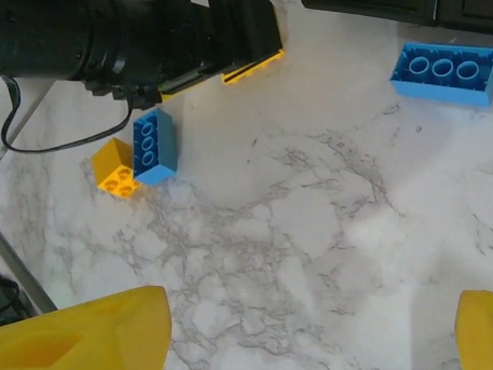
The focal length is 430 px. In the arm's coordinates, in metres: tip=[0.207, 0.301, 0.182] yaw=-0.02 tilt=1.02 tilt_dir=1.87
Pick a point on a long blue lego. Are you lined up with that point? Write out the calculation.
Long blue lego: pixel (446, 72)
Going straight down, the gripper lands at: (458, 353)
Offset right in the picture ≈ 0.022 m (measured parallel to the ground, though from here the point appears left of the landing spot)
Offset up in the picture ≈ 0.166 m
Picture right, in the arm's axes = (cos(yaw), sin(yaw)) = (cos(-0.02), sin(-0.02)) = (1.000, -0.020)
Picture up, in the arm's axes = (-sin(yaw), cos(yaw)) = (0.020, 1.000)
Move = offset right * picture right + offset up * picture up = 0.022 * (1.000, -0.020) + 0.166 * (0.020, 1.000) = (0.025, 0.166) m
Target = tip + move = (0.207, 0.301) + (0.025, 0.166) = (0.232, 0.467) m
Length of the move = sqrt(0.025^2 + 0.166^2) = 0.168 m
Lined up (within 0.02 m)? 0.168 >= 0.02, so no
